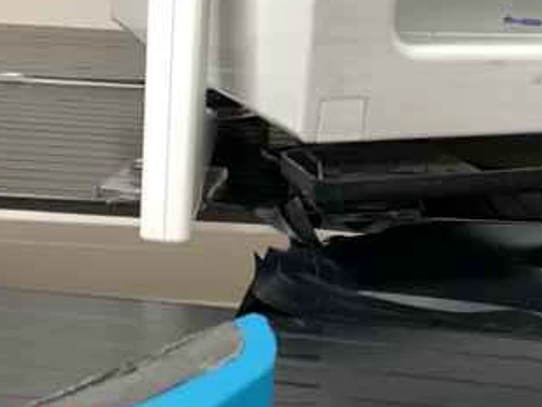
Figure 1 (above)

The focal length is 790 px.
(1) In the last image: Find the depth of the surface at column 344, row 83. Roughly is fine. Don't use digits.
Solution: twenty-nine centimetres
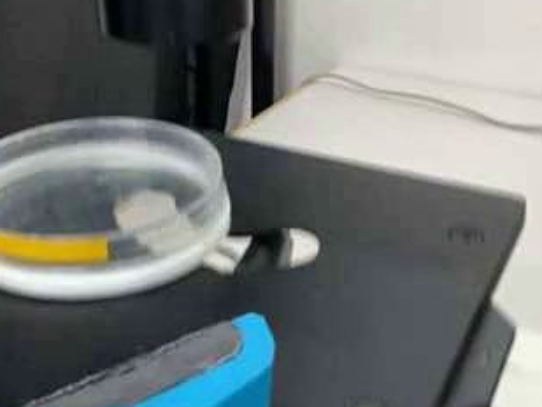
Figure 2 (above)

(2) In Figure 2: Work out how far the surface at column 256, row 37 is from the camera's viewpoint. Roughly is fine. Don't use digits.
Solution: ninety-six centimetres
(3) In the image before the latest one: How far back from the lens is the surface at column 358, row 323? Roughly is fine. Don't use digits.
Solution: twenty-seven centimetres
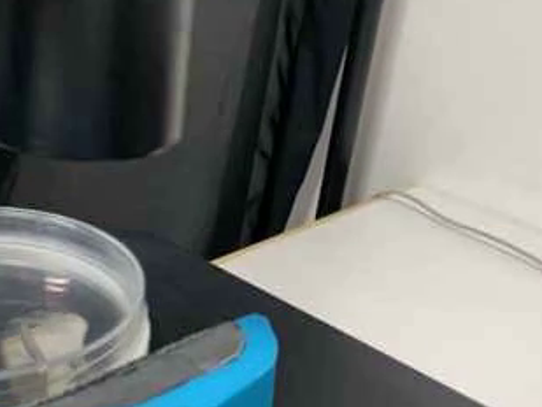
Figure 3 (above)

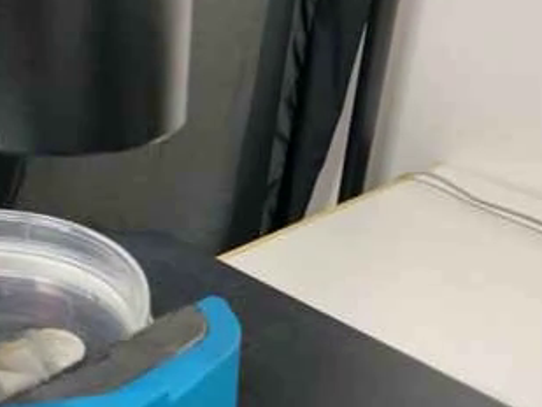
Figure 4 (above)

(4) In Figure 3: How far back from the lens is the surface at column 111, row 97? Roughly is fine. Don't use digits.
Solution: sixteen centimetres
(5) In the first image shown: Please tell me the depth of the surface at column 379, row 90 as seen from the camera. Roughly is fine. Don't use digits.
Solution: twenty-nine centimetres
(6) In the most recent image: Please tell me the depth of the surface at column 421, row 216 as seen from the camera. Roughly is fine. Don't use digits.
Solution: seventy-four centimetres
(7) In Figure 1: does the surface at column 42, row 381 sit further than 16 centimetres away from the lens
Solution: yes
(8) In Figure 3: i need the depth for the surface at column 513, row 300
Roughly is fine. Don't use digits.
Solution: sixty-nine centimetres
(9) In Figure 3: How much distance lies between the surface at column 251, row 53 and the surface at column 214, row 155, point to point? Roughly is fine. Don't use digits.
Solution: thirteen centimetres
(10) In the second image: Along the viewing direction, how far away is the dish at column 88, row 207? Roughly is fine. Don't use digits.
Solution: twenty-seven centimetres
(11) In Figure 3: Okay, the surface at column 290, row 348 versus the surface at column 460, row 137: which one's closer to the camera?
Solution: the surface at column 290, row 348
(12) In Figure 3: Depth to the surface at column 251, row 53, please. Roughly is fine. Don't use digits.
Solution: ninety-four centimetres
